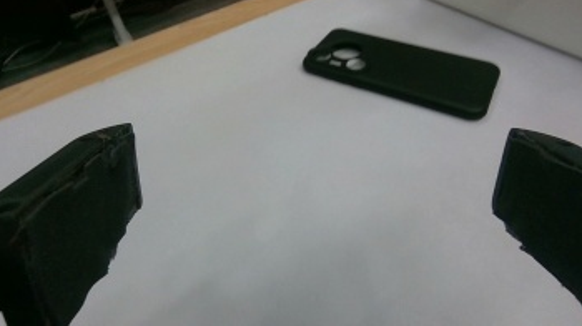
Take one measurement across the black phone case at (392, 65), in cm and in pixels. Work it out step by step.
Real size: about 15.9 cm
Edges: (318, 44), (490, 94)
Apparent size = sqrt((490 - 318)^2 + (94 - 44)^2) = 179 px
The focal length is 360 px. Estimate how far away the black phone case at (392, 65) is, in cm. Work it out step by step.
Distance from the camera = focal length * real size / apparent size = 360 * 15.9 / 179 = 32.0 cm
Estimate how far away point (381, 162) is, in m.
0.261
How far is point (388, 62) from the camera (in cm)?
33.2
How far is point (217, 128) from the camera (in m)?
0.300
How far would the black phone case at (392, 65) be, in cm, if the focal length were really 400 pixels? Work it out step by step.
Distance from the camera = focal length * real size / apparent size = 400 * 15.9 / 179 = 35.5 cm
